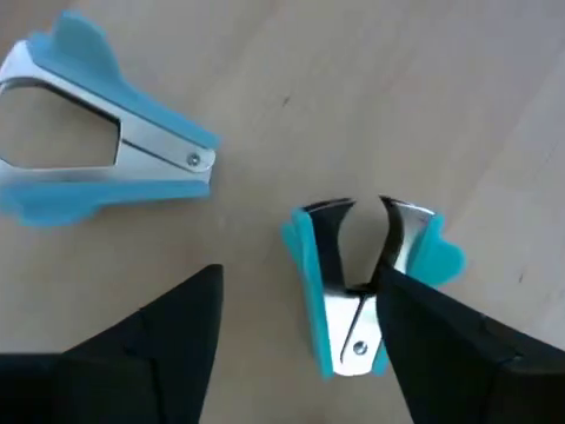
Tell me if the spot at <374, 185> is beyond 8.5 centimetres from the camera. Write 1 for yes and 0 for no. 1
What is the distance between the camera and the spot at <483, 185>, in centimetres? Depth: 13.5 centimetres.
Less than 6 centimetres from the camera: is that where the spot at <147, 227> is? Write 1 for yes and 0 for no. 0
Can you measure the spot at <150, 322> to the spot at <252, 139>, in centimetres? Just about 6.6 centimetres.
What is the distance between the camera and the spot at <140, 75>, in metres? The camera is 0.110 metres from the spot at <140, 75>.
